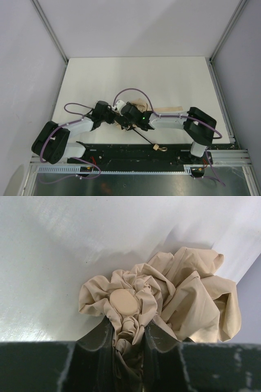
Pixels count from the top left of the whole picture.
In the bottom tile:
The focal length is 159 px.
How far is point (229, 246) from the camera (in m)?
0.316
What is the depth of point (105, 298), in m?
0.120
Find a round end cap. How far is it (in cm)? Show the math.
Location: (124, 302)
Edges: (113, 291), (134, 313)
Apparent size = sqrt((134 - 113)**2 + (313 - 291)**2) = 30 px
Real size ~ 2.3 cm
Depth = focal length * real size / apparent size = 159 * 2.3 / 30 = 12.2 cm
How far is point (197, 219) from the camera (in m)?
0.180
